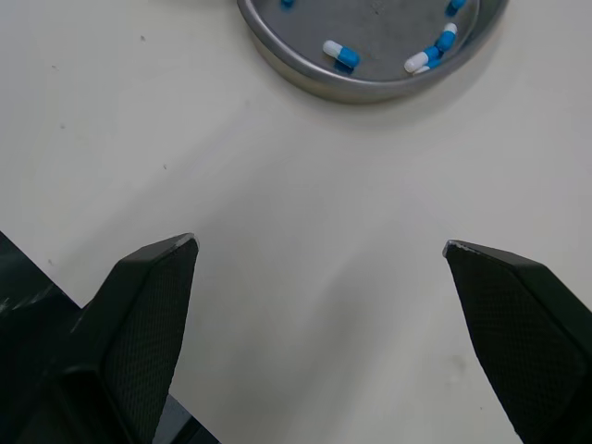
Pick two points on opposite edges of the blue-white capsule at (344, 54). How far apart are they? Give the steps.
Real span ≈ 2.1 cm
Opposite edges: (323, 44), (358, 62)
Apparent span = √((358 − 323)² + (62 − 44)²) = 39 px
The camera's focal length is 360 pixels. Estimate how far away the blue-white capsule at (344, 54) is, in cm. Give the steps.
Depth = focal length × real span ÷ apparent span = 360 × 2.1 ÷ 39 = 19.4 cm
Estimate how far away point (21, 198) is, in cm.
14.4
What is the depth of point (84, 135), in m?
0.15
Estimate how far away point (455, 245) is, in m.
0.10
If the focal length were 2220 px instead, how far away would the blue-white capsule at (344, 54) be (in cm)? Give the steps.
Depth = focal length × real span ÷ apparent span = 2220 × 2.1 ÷ 39 = 119.5 cm
